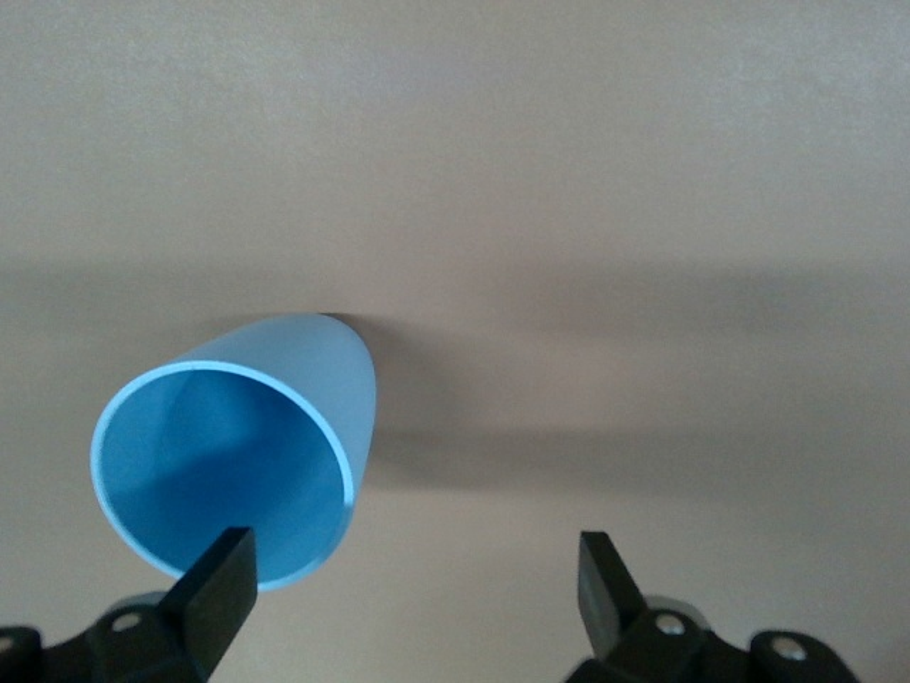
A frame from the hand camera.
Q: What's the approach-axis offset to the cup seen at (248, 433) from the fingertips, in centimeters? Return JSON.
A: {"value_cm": 8}
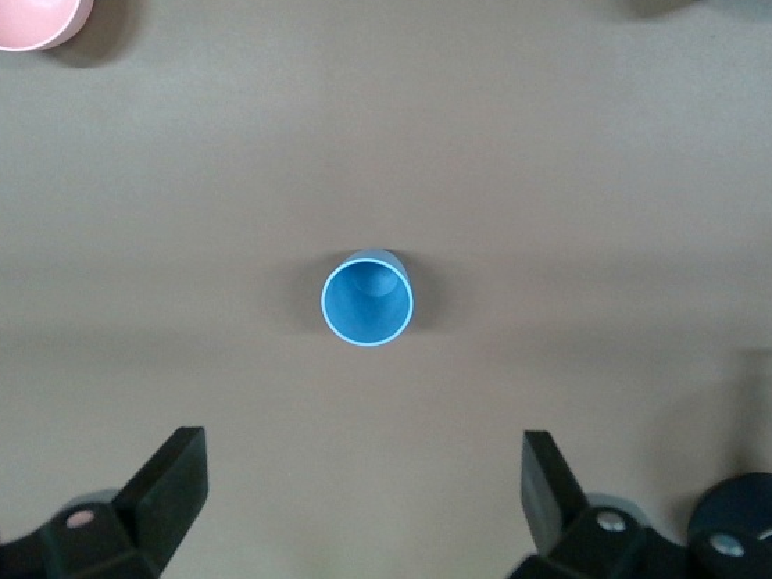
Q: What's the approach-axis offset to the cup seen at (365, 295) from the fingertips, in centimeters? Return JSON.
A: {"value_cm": 39}
